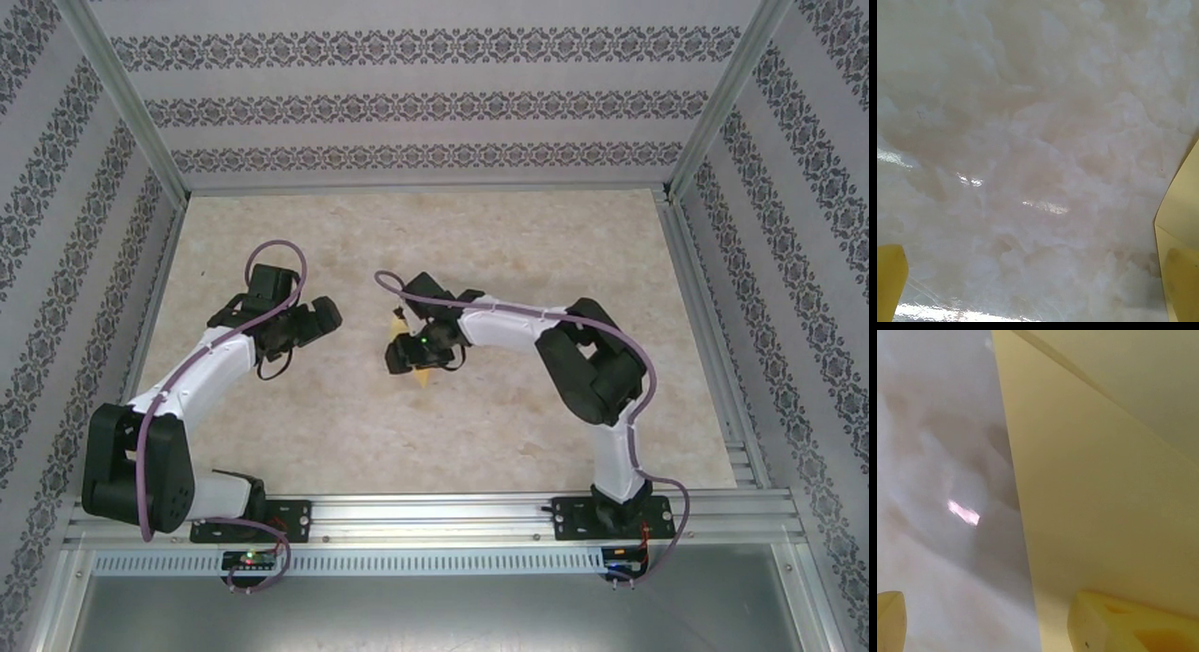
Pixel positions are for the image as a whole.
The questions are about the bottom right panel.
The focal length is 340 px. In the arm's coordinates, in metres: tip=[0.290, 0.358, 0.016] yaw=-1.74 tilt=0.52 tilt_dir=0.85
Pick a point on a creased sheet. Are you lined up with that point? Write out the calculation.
Creased sheet: pixel (1127, 484)
Where the gripper would land: (1003, 592)
Offset right in the picture ≈ 0.032 m
Offset up in the picture ≈ 0.036 m
Picture right, in the arm's axes = (cos(yaw), sin(yaw)) = (cos(-1.74), sin(-1.74)) = (-0.168, -0.986)
Picture up, in the arm's axes = (-sin(yaw), cos(yaw)) = (0.986, -0.168)
Move = offset right · picture right + offset up · picture up = 0.032 · (-0.168, -0.986) + 0.036 · (0.986, -0.168) = (0.030, -0.038) m
New position = tip + move = (0.290, 0.358) + (0.030, -0.038) = (0.320, 0.320) m
Distance to move = √(0.030² + (-0.038)²) = 0.048 m
Lined up (within 0.02 m)? 0.048 ≥ 0.02, so no
